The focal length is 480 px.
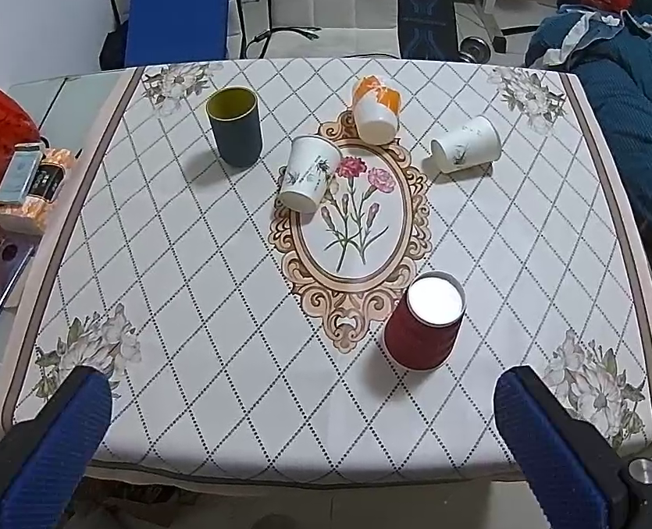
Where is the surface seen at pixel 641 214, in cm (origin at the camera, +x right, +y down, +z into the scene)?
(98.5, -13.5, 125.6)

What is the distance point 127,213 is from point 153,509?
0.835 meters

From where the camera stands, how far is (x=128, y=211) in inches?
25.92

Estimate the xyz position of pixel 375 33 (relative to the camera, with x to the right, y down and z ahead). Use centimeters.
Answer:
(16.1, -71.7, 136.7)

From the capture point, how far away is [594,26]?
1491 mm

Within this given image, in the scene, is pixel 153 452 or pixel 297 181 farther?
pixel 297 181

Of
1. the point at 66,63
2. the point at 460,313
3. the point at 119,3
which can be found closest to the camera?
the point at 460,313

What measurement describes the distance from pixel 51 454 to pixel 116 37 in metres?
1.496

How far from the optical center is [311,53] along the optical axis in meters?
1.314

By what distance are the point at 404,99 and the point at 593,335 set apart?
0.483 metres

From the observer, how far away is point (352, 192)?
669 mm

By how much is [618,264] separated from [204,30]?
1.149m

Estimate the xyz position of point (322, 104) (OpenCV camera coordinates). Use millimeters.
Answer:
(-4, -265, 764)

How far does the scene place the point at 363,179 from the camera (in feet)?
2.238

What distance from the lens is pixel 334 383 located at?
0.535 metres

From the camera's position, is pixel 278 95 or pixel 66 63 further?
pixel 66 63

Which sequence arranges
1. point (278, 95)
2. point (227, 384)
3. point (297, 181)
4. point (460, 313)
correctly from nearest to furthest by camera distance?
point (460, 313) < point (227, 384) < point (297, 181) < point (278, 95)

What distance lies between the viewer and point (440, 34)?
1.782m

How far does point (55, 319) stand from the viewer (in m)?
0.569

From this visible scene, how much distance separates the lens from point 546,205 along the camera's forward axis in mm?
658

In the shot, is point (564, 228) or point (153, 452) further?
point (564, 228)

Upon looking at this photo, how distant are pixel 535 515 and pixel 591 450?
126.7 cm

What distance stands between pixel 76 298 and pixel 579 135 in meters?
0.838
